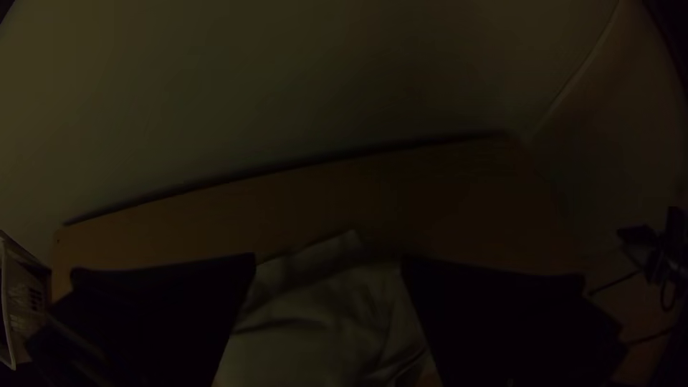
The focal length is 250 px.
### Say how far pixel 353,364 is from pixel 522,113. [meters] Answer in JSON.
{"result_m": 0.818}

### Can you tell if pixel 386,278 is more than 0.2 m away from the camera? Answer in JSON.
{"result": true}

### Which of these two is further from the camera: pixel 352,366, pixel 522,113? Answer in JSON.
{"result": "pixel 522,113"}

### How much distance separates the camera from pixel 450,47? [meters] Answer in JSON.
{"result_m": 0.308}

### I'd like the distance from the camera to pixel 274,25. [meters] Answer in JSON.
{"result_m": 0.217}

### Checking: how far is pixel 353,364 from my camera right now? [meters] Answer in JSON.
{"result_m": 0.243}

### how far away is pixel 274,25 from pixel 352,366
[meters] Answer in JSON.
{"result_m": 0.397}

